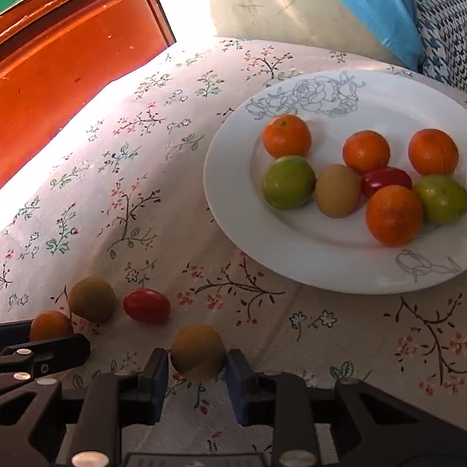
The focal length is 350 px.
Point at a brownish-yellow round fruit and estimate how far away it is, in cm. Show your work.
Position in the image: (198, 352)
Opposite edges: (189, 380), (206, 324)
Size in the image = √((206 - 189)² + (380 - 324)²) = 59 px
Actual size ≈ 2.5 cm
Depth = focal length × actual size / size in the image = 350 × 2.5 / 59 = 14.8 cm
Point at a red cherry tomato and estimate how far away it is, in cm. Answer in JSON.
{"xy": [146, 305], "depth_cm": 19.3}
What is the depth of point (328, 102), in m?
0.239
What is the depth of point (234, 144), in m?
0.240
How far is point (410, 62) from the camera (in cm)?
24.3
